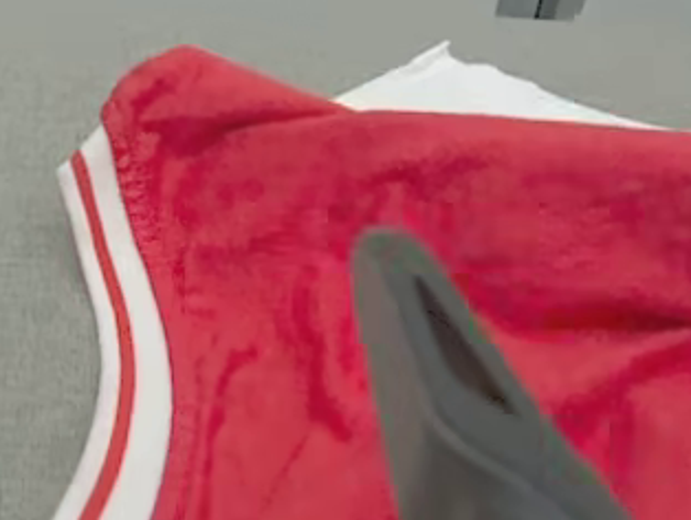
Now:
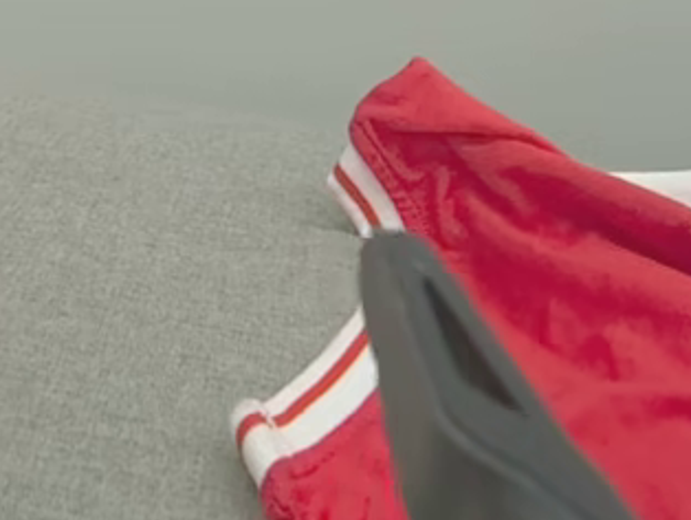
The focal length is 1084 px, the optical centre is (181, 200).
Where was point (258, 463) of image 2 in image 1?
out of view
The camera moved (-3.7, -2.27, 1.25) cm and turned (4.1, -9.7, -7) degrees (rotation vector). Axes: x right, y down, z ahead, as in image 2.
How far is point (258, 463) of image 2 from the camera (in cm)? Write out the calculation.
Same point in image 1: out of view, so can't triangulate
Depth ≈ 24.0 cm
